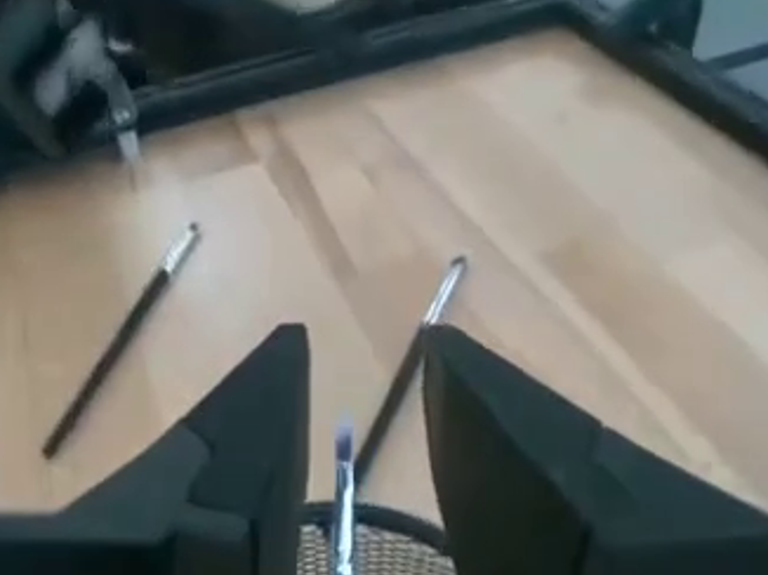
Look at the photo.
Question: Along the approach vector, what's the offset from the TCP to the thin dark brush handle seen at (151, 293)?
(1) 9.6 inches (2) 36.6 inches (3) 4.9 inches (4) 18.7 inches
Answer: (1) 9.6 inches

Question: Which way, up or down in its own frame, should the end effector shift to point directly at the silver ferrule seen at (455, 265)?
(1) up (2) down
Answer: (2) down

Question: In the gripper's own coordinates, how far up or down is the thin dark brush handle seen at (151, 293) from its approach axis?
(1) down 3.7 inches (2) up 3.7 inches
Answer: (1) down 3.7 inches

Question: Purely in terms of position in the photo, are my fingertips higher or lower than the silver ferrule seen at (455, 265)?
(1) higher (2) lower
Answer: (2) lower

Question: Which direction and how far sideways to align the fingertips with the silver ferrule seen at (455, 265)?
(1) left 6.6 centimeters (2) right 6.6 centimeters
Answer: (2) right 6.6 centimeters

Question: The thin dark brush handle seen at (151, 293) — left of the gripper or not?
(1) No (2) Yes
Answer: (2) Yes

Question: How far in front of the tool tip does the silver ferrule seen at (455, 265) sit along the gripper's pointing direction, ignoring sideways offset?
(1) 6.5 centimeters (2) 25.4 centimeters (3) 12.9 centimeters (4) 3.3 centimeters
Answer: (2) 25.4 centimeters

